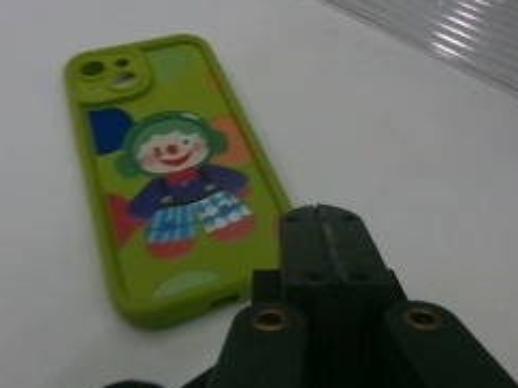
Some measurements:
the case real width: 0.075m
